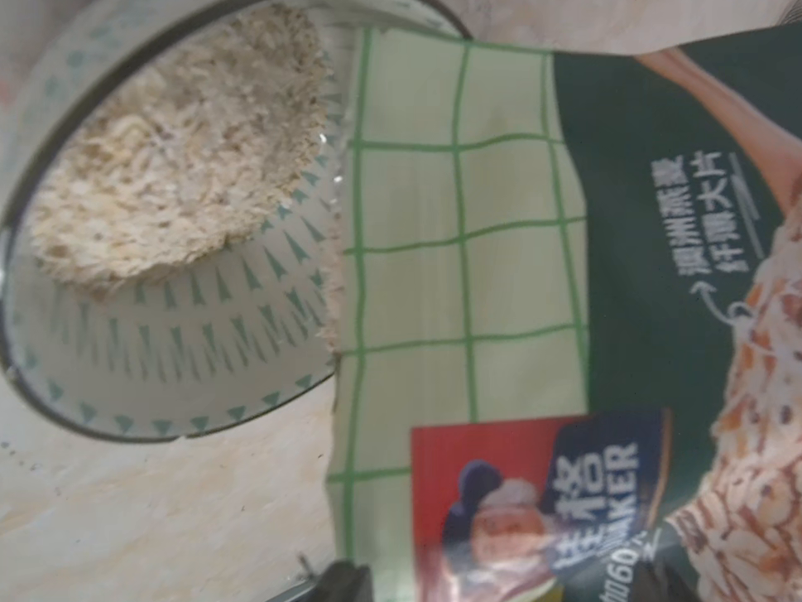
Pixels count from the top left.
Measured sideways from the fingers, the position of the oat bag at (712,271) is 4 cm right.
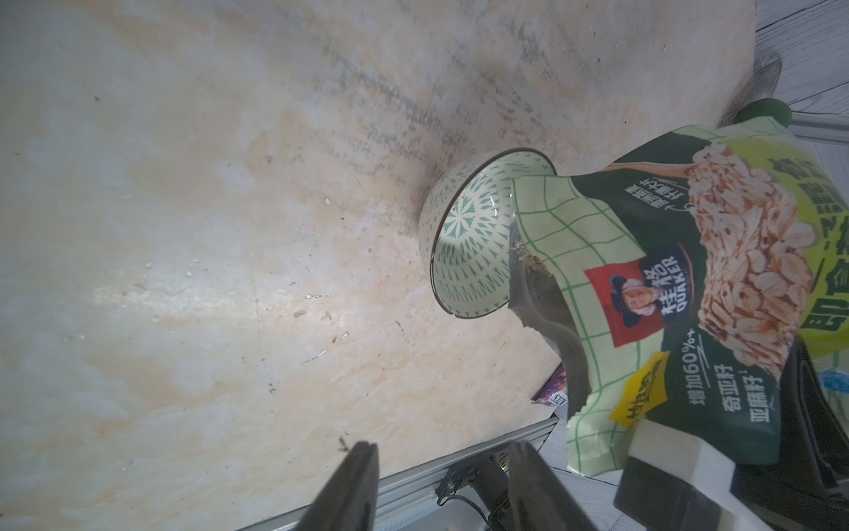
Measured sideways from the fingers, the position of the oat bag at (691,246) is 12 cm right.
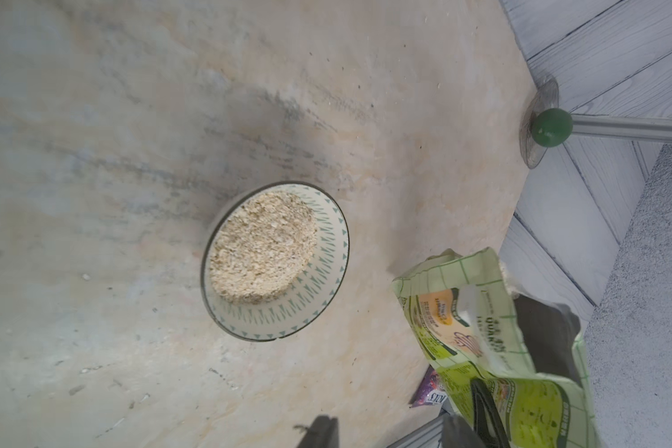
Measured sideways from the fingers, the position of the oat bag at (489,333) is 8 cm right.
